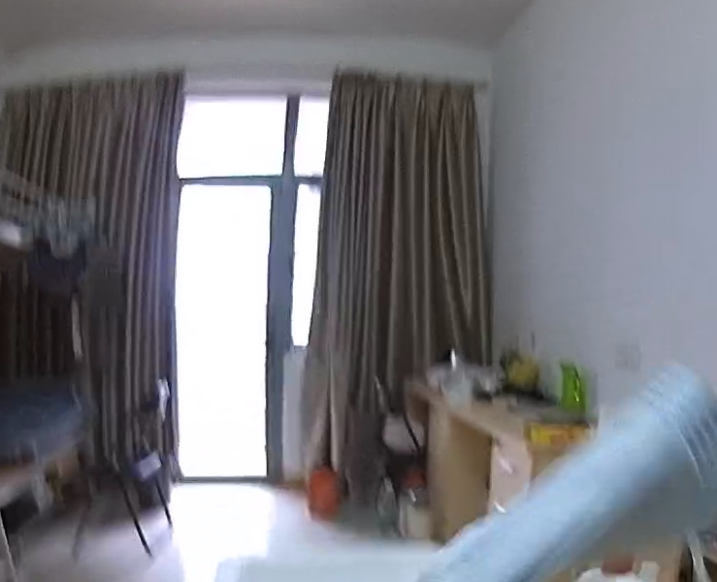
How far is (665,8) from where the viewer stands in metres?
1.983

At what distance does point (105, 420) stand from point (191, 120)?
6.703 feet

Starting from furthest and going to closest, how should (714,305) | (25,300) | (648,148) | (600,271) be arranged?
(25,300)
(600,271)
(648,148)
(714,305)

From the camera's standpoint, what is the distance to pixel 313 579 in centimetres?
39.6

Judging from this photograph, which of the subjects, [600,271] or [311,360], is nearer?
[600,271]

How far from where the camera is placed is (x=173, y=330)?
3649 mm

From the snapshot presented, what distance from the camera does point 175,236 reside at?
3.690 meters

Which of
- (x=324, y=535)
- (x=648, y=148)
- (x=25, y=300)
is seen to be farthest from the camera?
(x=25, y=300)

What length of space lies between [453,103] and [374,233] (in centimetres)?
109.4

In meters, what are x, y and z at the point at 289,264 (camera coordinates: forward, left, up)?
(3.901, 0.444, 0.183)

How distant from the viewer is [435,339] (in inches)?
149.23

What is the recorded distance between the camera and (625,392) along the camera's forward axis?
7.098ft

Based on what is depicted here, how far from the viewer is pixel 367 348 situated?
3.689 metres

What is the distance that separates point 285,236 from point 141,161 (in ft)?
3.541

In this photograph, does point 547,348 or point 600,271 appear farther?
point 547,348

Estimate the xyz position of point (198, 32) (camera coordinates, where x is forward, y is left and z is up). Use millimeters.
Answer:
(3802, 1096, 1862)

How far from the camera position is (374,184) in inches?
149.91

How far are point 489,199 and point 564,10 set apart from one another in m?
1.442

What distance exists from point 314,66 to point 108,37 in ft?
4.803

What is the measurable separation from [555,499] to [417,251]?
3.736 metres

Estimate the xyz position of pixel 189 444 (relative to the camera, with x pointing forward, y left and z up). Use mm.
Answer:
(3745, 1124, -967)

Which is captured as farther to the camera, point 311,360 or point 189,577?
point 311,360

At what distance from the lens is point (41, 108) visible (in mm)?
3590
